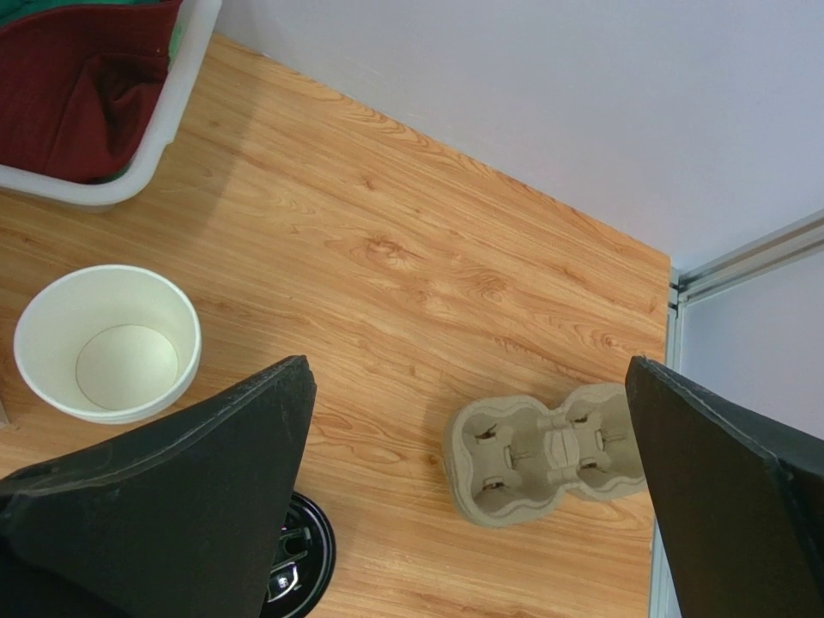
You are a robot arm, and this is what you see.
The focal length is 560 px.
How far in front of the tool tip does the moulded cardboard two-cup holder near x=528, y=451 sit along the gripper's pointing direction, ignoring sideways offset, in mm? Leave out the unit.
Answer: 136
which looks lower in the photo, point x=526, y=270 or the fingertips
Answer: the fingertips
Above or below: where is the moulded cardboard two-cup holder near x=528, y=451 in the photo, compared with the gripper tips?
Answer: below
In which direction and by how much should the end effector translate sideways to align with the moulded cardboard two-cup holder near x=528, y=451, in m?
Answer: 0.050 right
